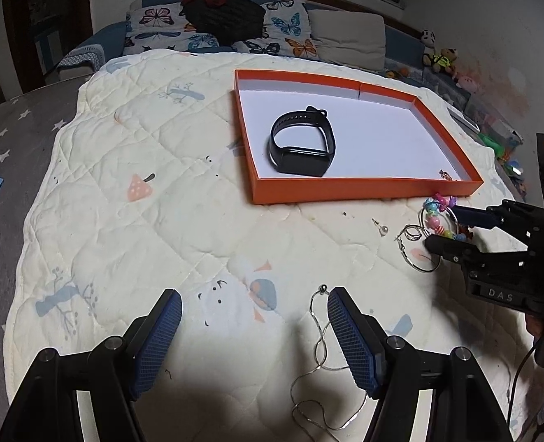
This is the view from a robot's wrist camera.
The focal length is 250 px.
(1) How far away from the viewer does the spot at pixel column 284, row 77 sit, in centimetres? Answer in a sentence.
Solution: From where the picture was taken, the spot at pixel column 284, row 77 is about 28.3 cm away.
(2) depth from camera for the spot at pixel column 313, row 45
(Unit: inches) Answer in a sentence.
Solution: The range from the camera to the spot at pixel column 313, row 45 is 52.3 in.
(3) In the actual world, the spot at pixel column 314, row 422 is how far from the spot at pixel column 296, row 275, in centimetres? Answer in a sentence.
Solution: The spot at pixel column 314, row 422 and the spot at pixel column 296, row 275 are 9.7 cm apart.
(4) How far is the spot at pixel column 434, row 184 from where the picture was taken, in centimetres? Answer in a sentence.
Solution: Looking through the camera, the spot at pixel column 434, row 184 is about 21.4 cm away.
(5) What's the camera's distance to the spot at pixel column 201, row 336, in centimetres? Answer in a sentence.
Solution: The depth of the spot at pixel column 201, row 336 is 13.1 cm.
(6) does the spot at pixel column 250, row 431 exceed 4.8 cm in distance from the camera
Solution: yes
